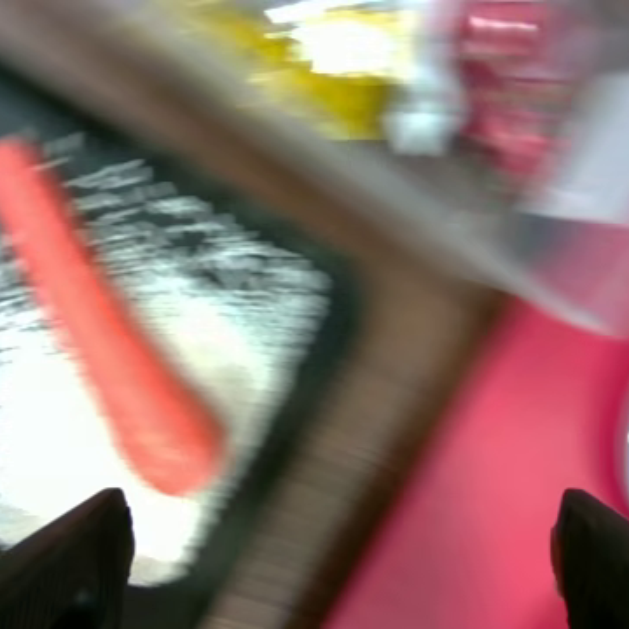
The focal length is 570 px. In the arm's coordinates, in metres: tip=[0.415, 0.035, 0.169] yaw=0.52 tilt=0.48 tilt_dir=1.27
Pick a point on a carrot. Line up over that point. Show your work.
Carrot: pixel (166, 430)
Spot straight below the gripper: (209, 342)
Offset right in the image ≈ -0.022 m
Offset up in the image ≈ -0.028 m
Image right, in the arm's axes = (cos(yaw), sin(yaw)) = (cos(0.52), sin(0.52)) = (0.868, 0.497)
Image up, in the arm's axes = (-sin(yaw), cos(yaw)) = (-0.497, 0.868)
Move = offset right × image right + offset up × image up = -0.022 × (0.868, 0.497) + (-0.028) × (-0.497, 0.868) = (-0.005, -0.035) m
New position = tip + move = (0.415, 0.035) + (-0.005, -0.035) = (0.410, 0.000) m
Distance to move = √((-0.005)² + (-0.035)²) = 0.035 m
Already lined up (within 0.02 m)? 0.035 ≥ 0.02, so no
